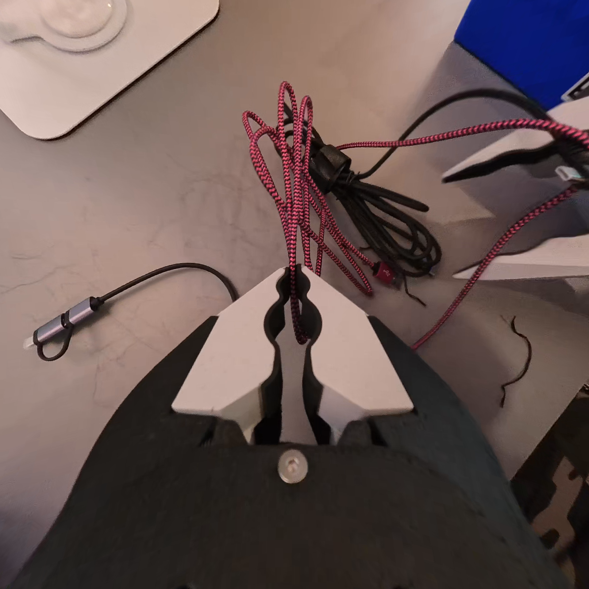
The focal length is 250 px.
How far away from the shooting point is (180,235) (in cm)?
21.4

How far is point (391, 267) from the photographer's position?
0.684 ft

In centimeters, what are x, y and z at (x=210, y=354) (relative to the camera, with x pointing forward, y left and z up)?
(7.9, 2.7, -1.9)

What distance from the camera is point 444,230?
22.0cm

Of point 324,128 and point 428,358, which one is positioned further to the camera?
point 324,128

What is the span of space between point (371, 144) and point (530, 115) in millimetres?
174

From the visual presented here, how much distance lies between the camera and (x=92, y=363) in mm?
198

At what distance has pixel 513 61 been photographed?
0.226m

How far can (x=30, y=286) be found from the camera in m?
0.205

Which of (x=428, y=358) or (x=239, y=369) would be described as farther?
(x=428, y=358)

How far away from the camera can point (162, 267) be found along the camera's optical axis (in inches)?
7.92

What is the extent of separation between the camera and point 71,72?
0.744 feet

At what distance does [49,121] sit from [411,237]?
337 millimetres

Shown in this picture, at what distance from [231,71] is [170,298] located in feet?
0.731

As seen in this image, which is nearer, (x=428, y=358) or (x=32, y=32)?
(x=428, y=358)

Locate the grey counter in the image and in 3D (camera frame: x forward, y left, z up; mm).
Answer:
[127, 198], at (217, 146, 85)

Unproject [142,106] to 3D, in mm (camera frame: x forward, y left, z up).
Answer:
(229, 140, 174)

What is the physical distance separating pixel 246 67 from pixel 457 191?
0.231m
